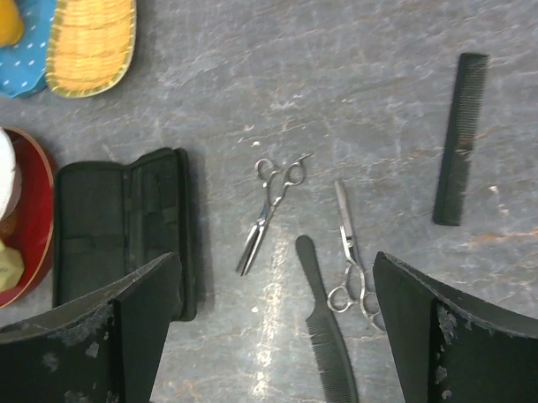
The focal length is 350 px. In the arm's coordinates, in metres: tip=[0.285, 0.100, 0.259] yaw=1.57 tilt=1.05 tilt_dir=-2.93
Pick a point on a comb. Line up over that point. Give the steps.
Comb: pixel (329, 346)
Spot straight below the gripper: (357, 262)
Error right in the picture ≈ -0.034 m
Error up in the picture ≈ -0.091 m
Picture right, in the arm's axes = (cos(yaw), sin(yaw)) = (cos(1.57), sin(1.57)) = (0.001, 1.000)
Picture up, in the arm's axes = (-sin(yaw), cos(yaw)) = (-1.000, 0.001)
Move = error right × picture right + error up × picture up = -0.034 × (0.001, 1.000) + (-0.091) × (-1.000, 0.001) = (0.091, -0.034) m
New position = tip + move = (0.285, 0.100) + (0.091, -0.034) = (0.376, 0.066) m
Length of the move = √(0.091² + (-0.034)²) = 0.097 m
Lined up to begin with (within 0.02 m)? 0.097 ≥ 0.02, so no
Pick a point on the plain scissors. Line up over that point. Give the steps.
Plain scissors: pixel (266, 169)
Spot straight below the gripper: (357, 262)
Error right in the picture ≈ -0.106 m
Error up in the picture ≈ 0.113 m
Picture right, in the arm's axes = (cos(yaw), sin(yaw)) = (cos(1.57), sin(1.57)) = (0.001, 1.000)
Picture up, in the arm's axes = (-sin(yaw), cos(yaw)) = (-1.000, 0.001)
Move = error right × picture right + error up × picture up = -0.106 × (0.001, 1.000) + 0.113 × (-1.000, 0.001) = (-0.113, -0.106) m
New position = tip + move = (0.285, 0.100) + (-0.113, -0.106) = (0.172, -0.006) m
Length of the move = √((-0.113)² + (-0.106)²) = 0.155 m
Lined up to begin with (within 0.02 m)? 0.155 ≥ 0.02, so no
